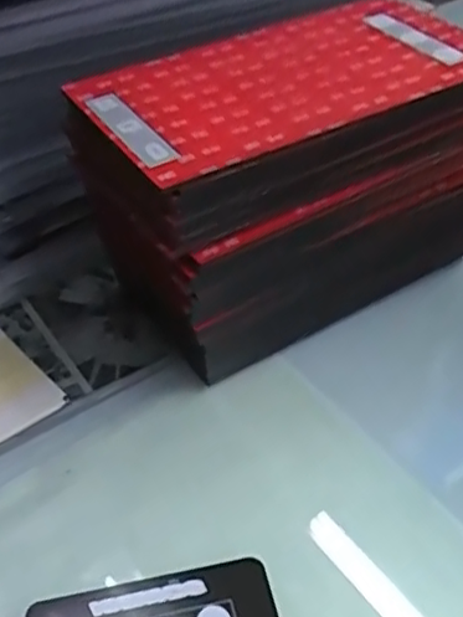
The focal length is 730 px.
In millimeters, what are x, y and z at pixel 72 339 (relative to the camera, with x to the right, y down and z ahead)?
(-90, 18, 412)

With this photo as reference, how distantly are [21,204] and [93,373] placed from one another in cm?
10.9

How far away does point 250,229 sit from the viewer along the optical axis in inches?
13.17

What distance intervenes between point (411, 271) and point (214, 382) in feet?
0.474

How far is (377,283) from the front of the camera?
16.80 inches

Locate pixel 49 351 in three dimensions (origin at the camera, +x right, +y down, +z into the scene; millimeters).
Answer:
(-103, 24, 408)

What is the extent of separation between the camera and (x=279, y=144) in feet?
1.018

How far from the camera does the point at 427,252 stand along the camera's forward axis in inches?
17.26

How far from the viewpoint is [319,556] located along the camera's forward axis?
315 mm

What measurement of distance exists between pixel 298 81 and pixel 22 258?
187 mm

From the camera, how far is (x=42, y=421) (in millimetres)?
366

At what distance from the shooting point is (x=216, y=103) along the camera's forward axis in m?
0.340

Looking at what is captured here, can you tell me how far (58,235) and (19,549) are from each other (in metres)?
0.190

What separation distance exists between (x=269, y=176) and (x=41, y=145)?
0.157m

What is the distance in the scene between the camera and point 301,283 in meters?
0.378

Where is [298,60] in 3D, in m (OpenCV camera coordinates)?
(0.034, -0.125, 0.370)

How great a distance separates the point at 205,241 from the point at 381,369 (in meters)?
0.170

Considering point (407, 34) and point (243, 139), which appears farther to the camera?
point (407, 34)

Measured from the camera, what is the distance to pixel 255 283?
356mm

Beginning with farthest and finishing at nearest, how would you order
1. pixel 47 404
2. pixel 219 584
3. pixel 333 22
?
pixel 333 22 > pixel 47 404 > pixel 219 584

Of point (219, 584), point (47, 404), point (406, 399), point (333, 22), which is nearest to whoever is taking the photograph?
point (219, 584)

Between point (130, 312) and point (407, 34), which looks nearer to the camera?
point (407, 34)

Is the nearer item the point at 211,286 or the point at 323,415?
the point at 211,286
